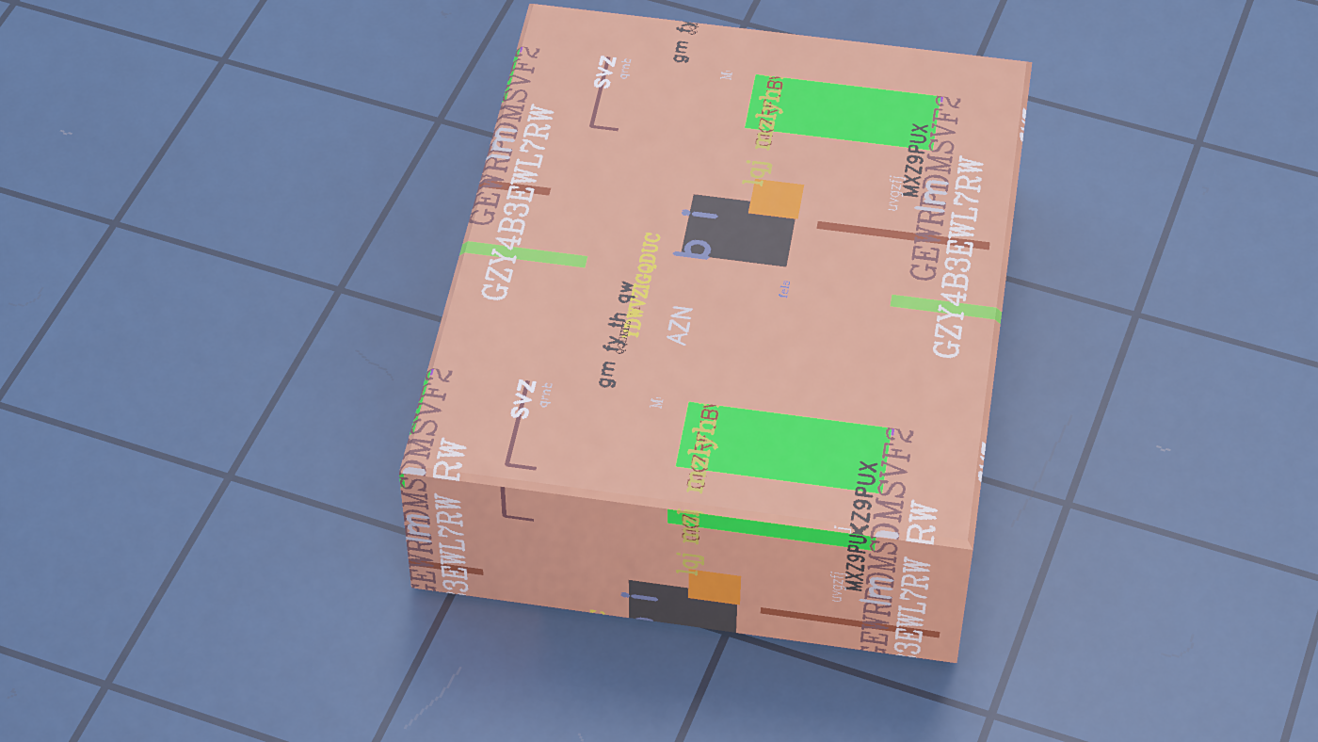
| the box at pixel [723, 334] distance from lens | 39.3 centimetres |
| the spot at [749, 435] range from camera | 38.3 centimetres |
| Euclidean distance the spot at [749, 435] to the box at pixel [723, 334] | 1.7 centimetres |
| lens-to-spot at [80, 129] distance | 45.4 centimetres |
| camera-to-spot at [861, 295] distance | 39.8 centimetres |
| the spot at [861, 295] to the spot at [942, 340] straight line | 1.3 centimetres |
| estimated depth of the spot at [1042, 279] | 43.5 centimetres |
